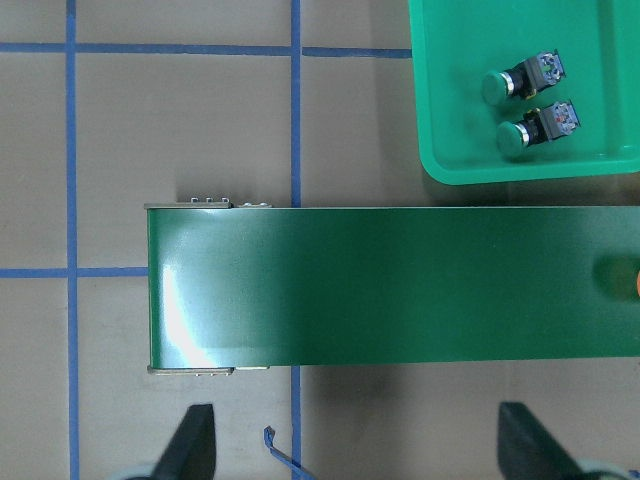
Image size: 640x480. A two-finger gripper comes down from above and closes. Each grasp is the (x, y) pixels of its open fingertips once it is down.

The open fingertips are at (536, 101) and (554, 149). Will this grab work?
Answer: Yes

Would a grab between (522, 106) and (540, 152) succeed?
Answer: Yes

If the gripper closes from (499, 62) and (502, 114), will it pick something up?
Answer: Yes

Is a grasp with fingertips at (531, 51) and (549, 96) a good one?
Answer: Yes

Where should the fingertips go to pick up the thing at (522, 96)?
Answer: [[516, 56], [537, 103]]

